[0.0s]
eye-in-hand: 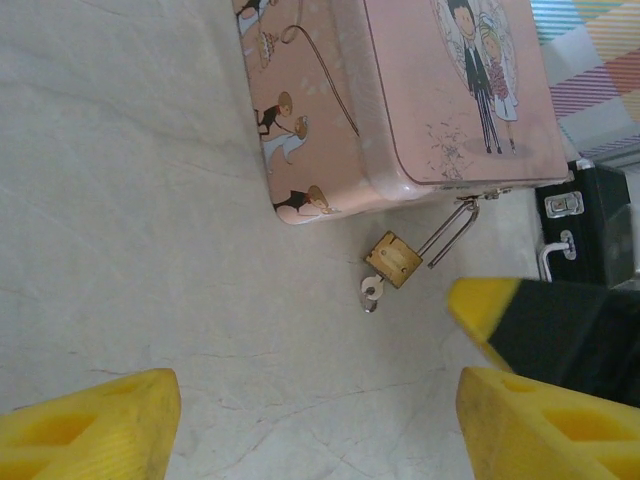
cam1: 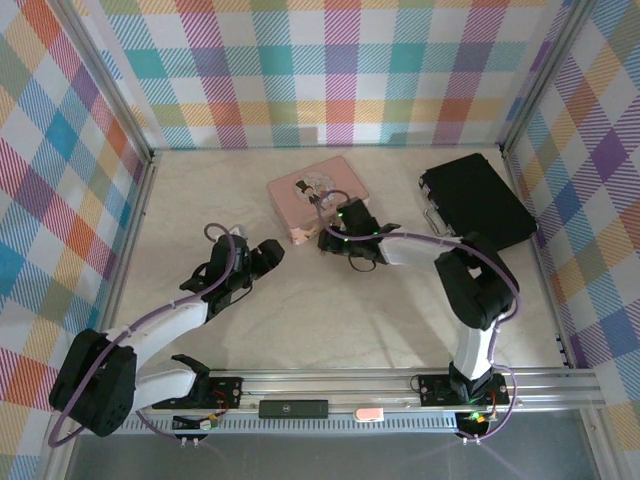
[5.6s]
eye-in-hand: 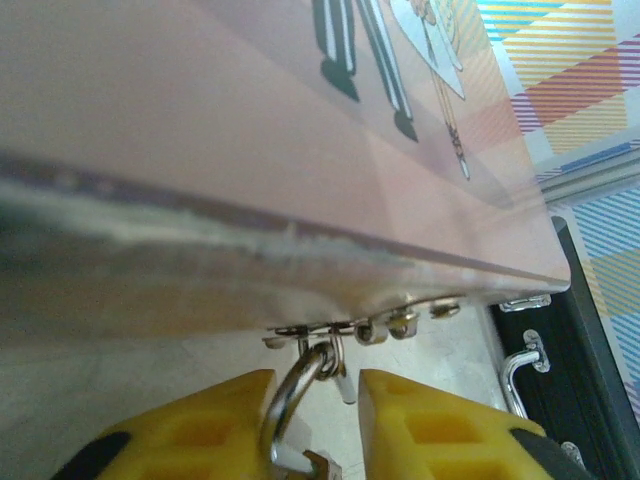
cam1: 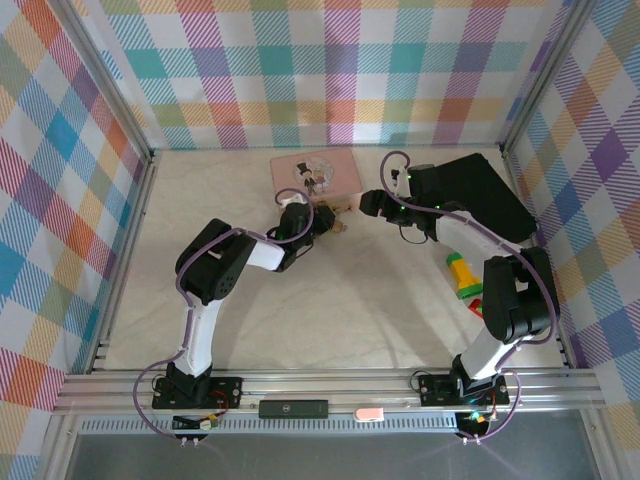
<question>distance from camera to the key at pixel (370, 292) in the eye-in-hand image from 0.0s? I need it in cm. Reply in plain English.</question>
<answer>The camera is 26.2 cm from the key at pixel (370, 292) in the eye-in-hand image from 0.0s.</answer>
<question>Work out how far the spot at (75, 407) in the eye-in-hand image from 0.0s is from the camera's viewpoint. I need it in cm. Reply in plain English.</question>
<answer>I'd estimate 7.1 cm.</answer>
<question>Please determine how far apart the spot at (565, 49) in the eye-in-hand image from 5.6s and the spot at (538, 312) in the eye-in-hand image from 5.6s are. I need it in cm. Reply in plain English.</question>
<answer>Close to 26.9 cm.</answer>
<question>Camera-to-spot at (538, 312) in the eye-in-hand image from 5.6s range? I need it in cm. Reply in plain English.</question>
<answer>It's about 32.5 cm away.</answer>
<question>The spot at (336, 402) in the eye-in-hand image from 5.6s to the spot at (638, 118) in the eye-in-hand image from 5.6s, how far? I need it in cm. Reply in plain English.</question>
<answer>roughly 58.4 cm</answer>
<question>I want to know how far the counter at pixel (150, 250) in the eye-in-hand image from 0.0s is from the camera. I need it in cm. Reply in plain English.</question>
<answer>17.0 cm from the camera.</answer>
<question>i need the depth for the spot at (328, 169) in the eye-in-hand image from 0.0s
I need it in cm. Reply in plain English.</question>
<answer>Somewhere near 18.7 cm.</answer>
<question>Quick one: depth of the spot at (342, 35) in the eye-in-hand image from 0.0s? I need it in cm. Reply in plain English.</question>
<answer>I'd estimate 16.9 cm.</answer>
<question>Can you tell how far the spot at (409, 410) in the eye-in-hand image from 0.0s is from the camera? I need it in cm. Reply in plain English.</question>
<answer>Approximately 27.1 cm.</answer>
